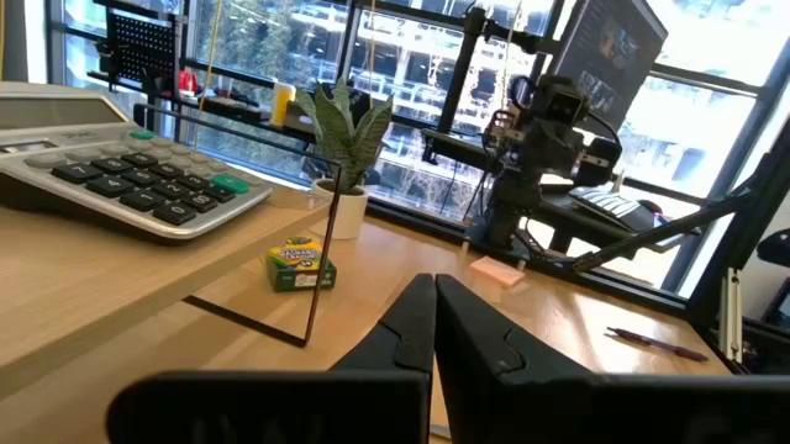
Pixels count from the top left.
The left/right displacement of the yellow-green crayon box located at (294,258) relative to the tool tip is 13.7 cm left.
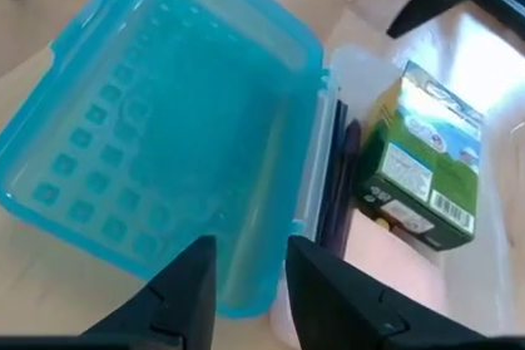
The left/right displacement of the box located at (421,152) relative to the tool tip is 12.0 cm right.
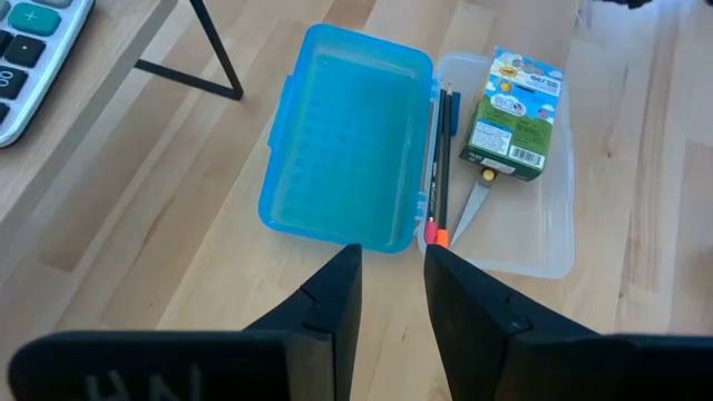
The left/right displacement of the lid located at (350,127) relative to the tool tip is 2.1 cm left.
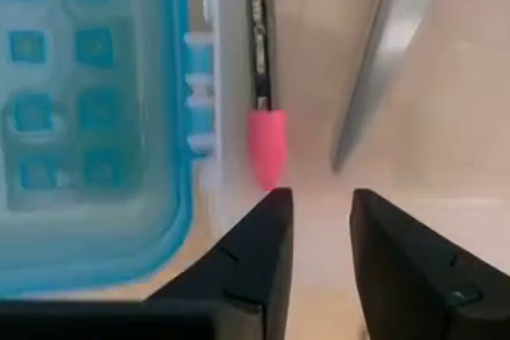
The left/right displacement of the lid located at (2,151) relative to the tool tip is 8.5 cm left.
